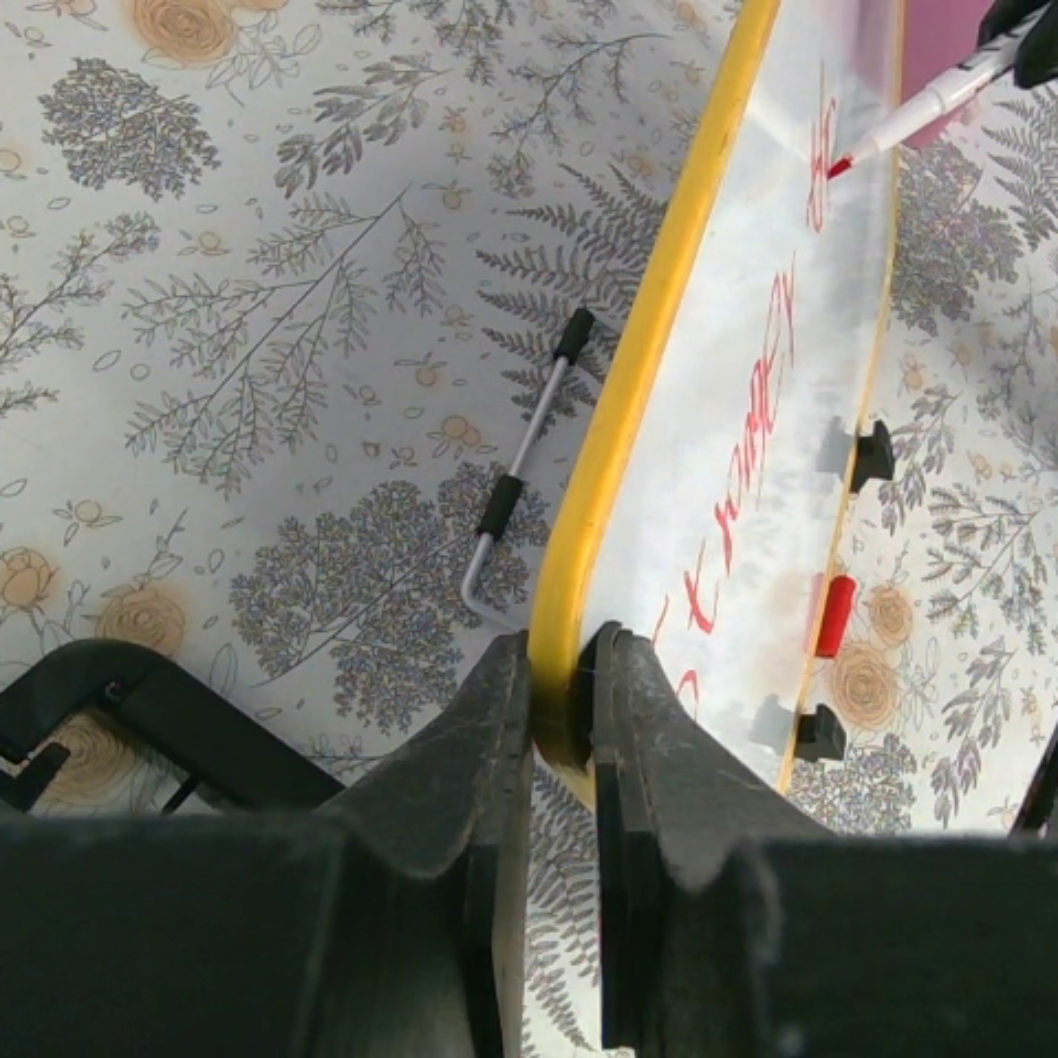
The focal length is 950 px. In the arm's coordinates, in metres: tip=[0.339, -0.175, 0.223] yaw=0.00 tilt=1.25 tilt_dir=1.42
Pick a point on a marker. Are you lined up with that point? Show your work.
Marker: at (957, 87)
Going straight down, the gripper lands at: (329, 777)
Gap right in the image ≈ 0.120 m
Gap up in the image ≈ 0.176 m
Image right, in the arm's axes = (cos(yaw), sin(yaw)) = (cos(0.00), sin(0.00)) = (1.000, 0.000)
Image up, in the arm's axes = (-sin(yaw), cos(yaw)) = (0.000, 1.000)
Move = gap right × image right + gap up × image up = 0.120 × (1.000, 0.000) + 0.176 × (0.000, 1.000) = (0.120, 0.176) m
New position = tip + move = (0.339, -0.175) + (0.120, 0.176) = (0.459, 0.001) m
Distance to move = √(0.120² + 0.176²) = 0.213 m
Lined up (within 0.02 m)? 0.213 ≥ 0.02, so no
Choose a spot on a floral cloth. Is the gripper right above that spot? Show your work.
Floral cloth: at (126, 270)
Going straight down, the gripper lands at: (329, 777)
Gap right in the image ≈ -0.092 m
Gap up in the image ≈ 0.178 m
Image right, in the arm's axes = (cos(yaw), sin(yaw)) = (cos(0.00), sin(0.00)) = (1.000, 0.000)
Image up, in the arm's axes = (-sin(yaw), cos(yaw)) = (0.000, 1.000)
Move = gap right × image right + gap up × image up = -0.092 × (1.000, 0.000) + 0.178 × (0.000, 1.000) = (-0.092, 0.178) m
New position = tip + move = (0.339, -0.175) + (-0.092, 0.178) = (0.247, 0.003) m
Distance to move = √((-0.092)² + 0.178²) = 0.200 m
Lined up (within 0.02 m)? 0.200 ≥ 0.02, so no
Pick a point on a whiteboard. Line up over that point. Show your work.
Whiteboard: at (717, 545)
Going straight down, the gripper lands at: (329, 777)
Gap right in the image ≈ 0.049 m
Gap up in the image ≈ 0.037 m
Image right, in the arm's axes = (cos(yaw), sin(yaw)) = (cos(0.00), sin(0.00)) = (1.000, 0.000)
Image up, in the arm's axes = (-sin(yaw), cos(yaw)) = (0.000, 1.000)
Move = gap right × image right + gap up × image up = 0.049 × (1.000, 0.000) + 0.037 × (0.000, 1.000) = (0.049, 0.037) m
New position = tip + move = (0.339, -0.175) + (0.049, 0.037) = (0.388, -0.138) m
Distance to move = √(0.049² + 0.037²) = 0.061 m
Already lined up (within 0.02 m)? 0.061 ≥ 0.02, so no
